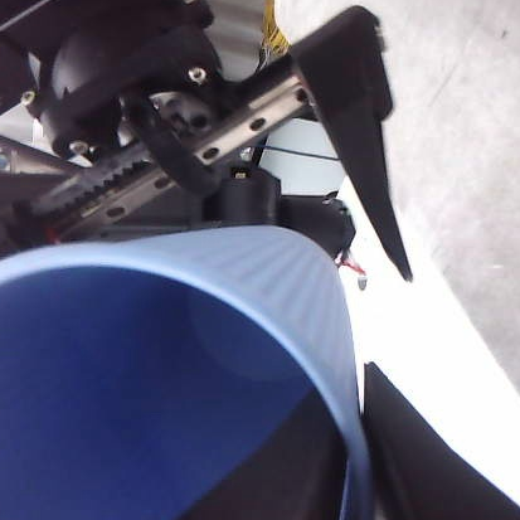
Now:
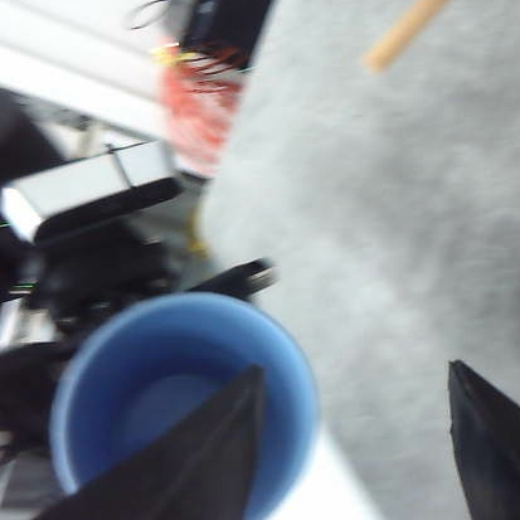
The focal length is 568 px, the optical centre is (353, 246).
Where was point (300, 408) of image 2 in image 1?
moved
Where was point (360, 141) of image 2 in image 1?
out of view
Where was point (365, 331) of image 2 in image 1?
[499, 157]
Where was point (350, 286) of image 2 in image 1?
[479, 94]
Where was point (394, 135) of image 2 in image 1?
out of view
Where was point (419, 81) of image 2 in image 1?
out of view
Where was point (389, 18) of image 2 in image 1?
out of view
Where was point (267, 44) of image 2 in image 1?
out of view
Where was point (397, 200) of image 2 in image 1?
out of view
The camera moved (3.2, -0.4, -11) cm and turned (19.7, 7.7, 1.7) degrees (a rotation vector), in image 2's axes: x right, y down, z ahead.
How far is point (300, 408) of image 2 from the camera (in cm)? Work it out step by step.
In image 1: it moved, so can't triangulate
Depth by eye ≈ 15.9 cm
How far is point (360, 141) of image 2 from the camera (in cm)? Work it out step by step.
In image 1: out of view, so can't triangulate
Depth by eye ≈ 55.6 cm
